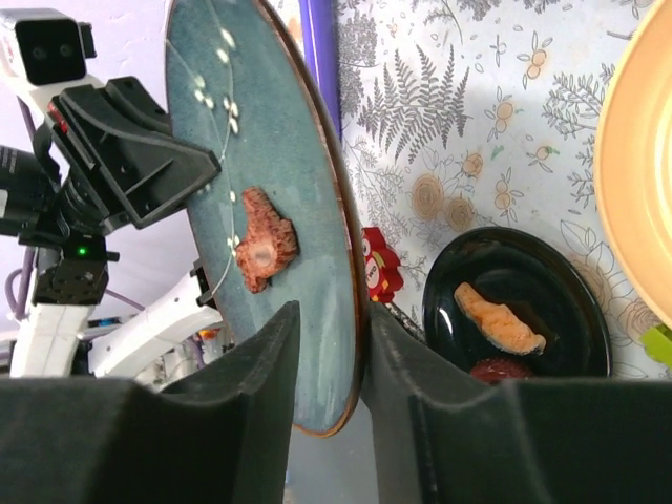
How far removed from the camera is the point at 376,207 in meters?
0.424

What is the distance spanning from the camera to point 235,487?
6.3 centimetres

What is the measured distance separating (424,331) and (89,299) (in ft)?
1.056

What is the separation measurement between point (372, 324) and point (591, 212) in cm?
18.4

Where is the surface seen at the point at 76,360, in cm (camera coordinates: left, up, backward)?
(33.9, -13.5, -53.1)

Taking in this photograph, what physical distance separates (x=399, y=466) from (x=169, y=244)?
0.796 metres

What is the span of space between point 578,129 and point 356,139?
0.810 ft

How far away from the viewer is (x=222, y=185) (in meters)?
0.254

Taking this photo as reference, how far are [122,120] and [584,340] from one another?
1.035 ft

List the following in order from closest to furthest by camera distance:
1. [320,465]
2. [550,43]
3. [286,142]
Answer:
[286,142]
[550,43]
[320,465]

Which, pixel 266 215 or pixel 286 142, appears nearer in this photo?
pixel 286 142

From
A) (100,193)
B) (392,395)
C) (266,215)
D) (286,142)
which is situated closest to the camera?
(392,395)

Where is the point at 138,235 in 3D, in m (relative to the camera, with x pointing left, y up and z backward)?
(0.364, 0.038, -0.753)

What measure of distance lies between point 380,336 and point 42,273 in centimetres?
37.6

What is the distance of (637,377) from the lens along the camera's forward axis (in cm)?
22.1

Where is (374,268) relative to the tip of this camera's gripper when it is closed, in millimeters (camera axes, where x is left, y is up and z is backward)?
(-38, 8, -255)

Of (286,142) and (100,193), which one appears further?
(100,193)

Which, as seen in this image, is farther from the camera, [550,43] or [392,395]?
[550,43]

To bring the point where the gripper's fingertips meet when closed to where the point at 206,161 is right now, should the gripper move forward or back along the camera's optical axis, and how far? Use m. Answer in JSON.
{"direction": "forward", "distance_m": 0.098}

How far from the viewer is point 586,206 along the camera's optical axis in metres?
0.236

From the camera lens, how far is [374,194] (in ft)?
1.393

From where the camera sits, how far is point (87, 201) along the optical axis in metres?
0.311

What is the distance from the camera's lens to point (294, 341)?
0.392 ft

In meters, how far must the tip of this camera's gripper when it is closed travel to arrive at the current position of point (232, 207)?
0.133

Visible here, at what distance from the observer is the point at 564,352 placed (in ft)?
0.813

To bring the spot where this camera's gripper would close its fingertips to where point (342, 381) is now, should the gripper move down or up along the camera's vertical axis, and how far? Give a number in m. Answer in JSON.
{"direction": "down", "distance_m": 0.029}

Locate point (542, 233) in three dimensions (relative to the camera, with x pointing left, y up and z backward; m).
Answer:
(-0.131, 0.015, -0.262)
